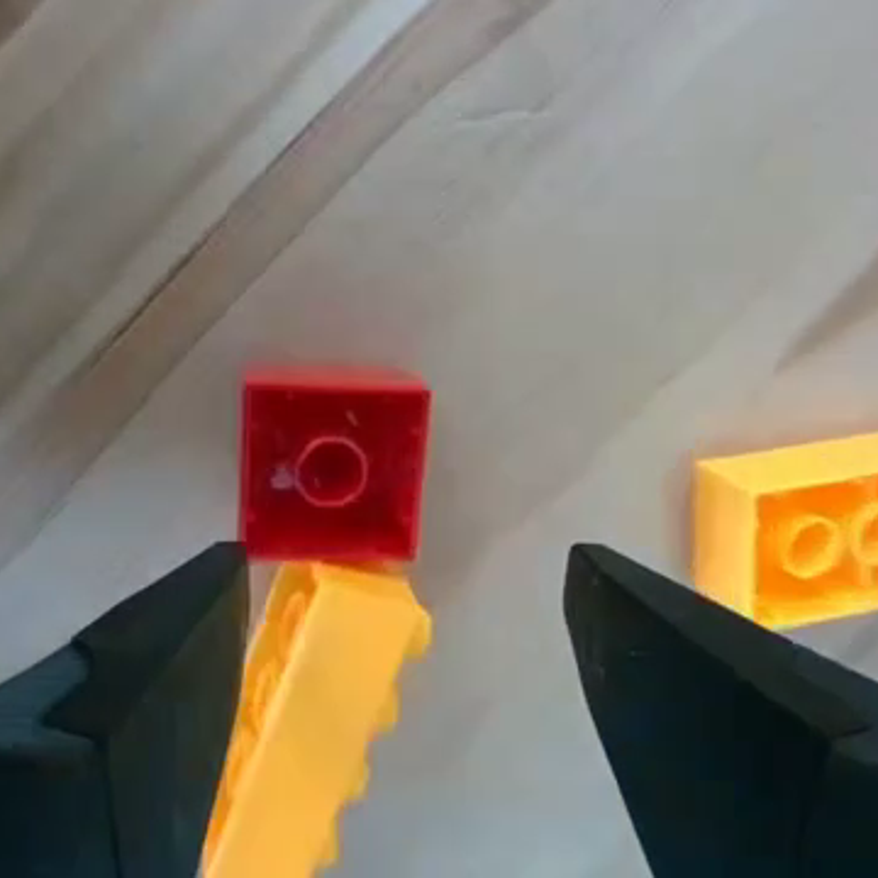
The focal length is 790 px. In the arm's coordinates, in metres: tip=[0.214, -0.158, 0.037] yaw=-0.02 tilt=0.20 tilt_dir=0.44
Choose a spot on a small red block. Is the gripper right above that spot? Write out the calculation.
Small red block: pixel (335, 423)
Where the gripper would land: (375, 507)
Offset right in the image ≈ -0.007 m
Offset up in the image ≈ 0.015 m
Image right, in the arm's axes = (cos(yaw), sin(yaw)) = (cos(-0.02), sin(-0.02)) = (1.000, -0.020)
Image up, in the arm's axes = (-sin(yaw), cos(yaw)) = (0.020, 1.000)
Move = offset right × image right + offset up × image up = -0.007 × (1.000, -0.020) + 0.015 × (0.020, 1.000) = (-0.007, 0.015) m
Target = tip + move = (0.214, -0.158) + (-0.007, 0.015) = (0.207, -0.143) m
Distance to move = √((-0.007)² + 0.015²) = 0.017 m
Lined up (within 0.02 m)? 0.017 < 0.02, so yes
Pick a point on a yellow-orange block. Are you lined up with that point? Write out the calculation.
Yellow-orange block: pixel (857, 525)
Where the gripper would land: (375, 507)
Offset right in the image ≈ 0.098 m
Offset up in the image ≈ -0.010 m
Image right, in the arm's axes = (cos(yaw), sin(yaw)) = (cos(-0.02), sin(-0.02)) = (1.000, -0.020)
Image up, in the arm's axes = (-sin(yaw), cos(yaw)) = (0.020, 1.000)
Move = offset right × image right + offset up × image up = 0.098 × (1.000, -0.020) + (-0.010) × (0.020, 1.000) = (0.098, -0.012) m
Target = tip + move = (0.214, -0.158) + (0.098, -0.012) = (0.312, -0.170) m
Distance to move = √(0.098² + (-0.012)²) = 0.099 m
Lined up (within 0.02 m)? 0.099 ≥ 0.02, so no
